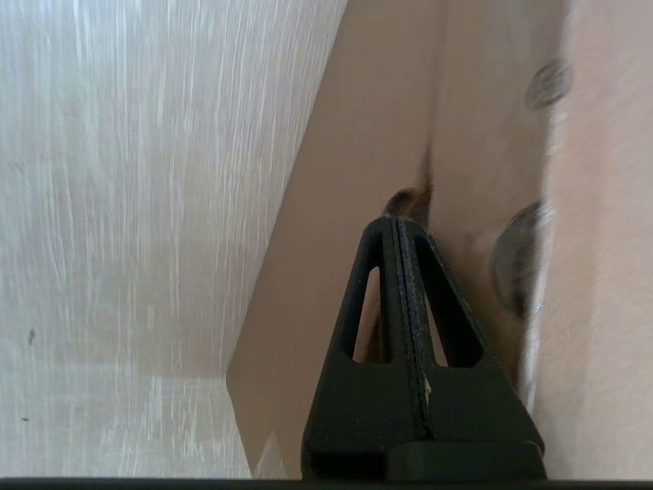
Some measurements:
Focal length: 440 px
- the point at 231,239 camera distance: 22.5 centimetres
- the point at 160,440 observed depth: 24.9 centimetres
- the point at 156,177 / the point at 231,239 distance: 4.5 centimetres
- camera-to-point at 18,139 distance: 17.5 centimetres
- closer one (the point at 156,177, the point at 131,400): the point at 156,177
- the point at 170,67 depth estimate: 18.8 centimetres
- range the point at 131,400 to the point at 18,139: 13.5 centimetres
- depth to the point at 199,174: 20.8 centimetres
